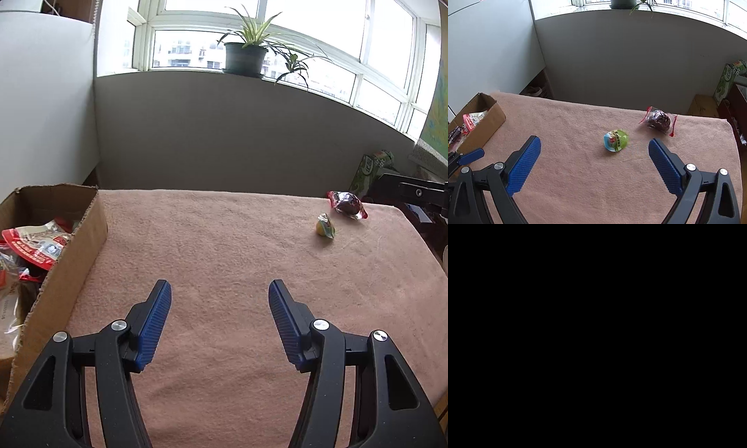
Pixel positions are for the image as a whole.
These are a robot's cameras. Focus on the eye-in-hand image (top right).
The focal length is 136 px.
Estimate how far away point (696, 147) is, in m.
0.207
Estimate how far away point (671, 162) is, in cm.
7.1
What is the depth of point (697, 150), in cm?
20.2
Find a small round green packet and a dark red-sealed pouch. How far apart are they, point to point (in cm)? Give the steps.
Small round green packet: at (616, 139), depth ≈ 23.8 cm
Dark red-sealed pouch: at (658, 120), depth ≈ 24.2 cm
Difference across the image ≈ 9.2 cm
Depth difference = 24.2 - 23.8 = 0.4 cm
Distance = √(difference across the image² + depth difference²) = √(9.2² + 0.4²) = 9.2 cm
